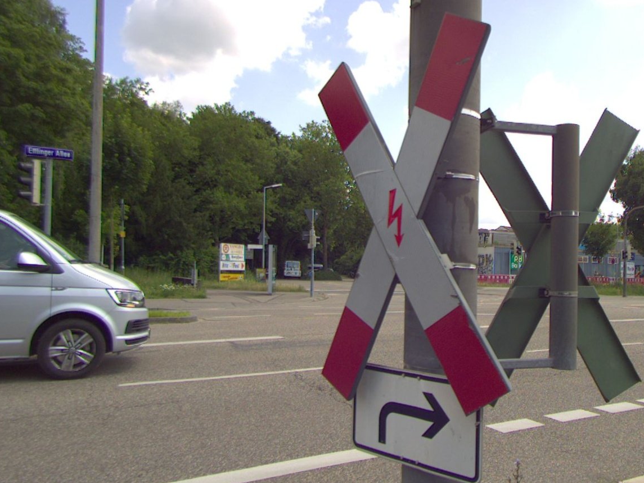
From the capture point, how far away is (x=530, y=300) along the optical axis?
2286mm

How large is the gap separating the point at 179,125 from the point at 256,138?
34.0 ft

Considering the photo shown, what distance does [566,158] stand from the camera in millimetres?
2082

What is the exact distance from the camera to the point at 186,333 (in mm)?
10185

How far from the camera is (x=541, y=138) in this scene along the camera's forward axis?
1950 millimetres

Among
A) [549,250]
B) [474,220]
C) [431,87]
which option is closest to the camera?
[431,87]

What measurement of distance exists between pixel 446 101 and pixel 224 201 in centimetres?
5179

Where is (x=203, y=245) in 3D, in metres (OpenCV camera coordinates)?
(-8.61, 0.34, 42.63)

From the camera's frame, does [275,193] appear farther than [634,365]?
Yes

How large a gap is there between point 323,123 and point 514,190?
856mm

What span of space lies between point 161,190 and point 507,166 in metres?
42.3

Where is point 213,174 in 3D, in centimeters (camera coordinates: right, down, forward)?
(-1137, -684, 6171)

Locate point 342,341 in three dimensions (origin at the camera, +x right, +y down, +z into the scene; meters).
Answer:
(0.36, 1.63, 9.42)

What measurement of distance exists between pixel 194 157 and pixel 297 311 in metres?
46.2

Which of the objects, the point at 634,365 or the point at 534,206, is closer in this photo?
the point at 534,206

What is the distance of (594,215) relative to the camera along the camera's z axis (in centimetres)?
225

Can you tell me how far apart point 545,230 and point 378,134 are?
0.82m

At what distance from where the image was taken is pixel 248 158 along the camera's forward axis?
59.1 metres

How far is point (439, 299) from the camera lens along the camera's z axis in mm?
1719

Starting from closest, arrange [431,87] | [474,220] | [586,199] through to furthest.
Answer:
1. [431,87]
2. [474,220]
3. [586,199]

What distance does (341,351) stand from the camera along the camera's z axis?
835 cm

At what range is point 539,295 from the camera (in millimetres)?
2210

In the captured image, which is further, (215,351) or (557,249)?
(215,351)
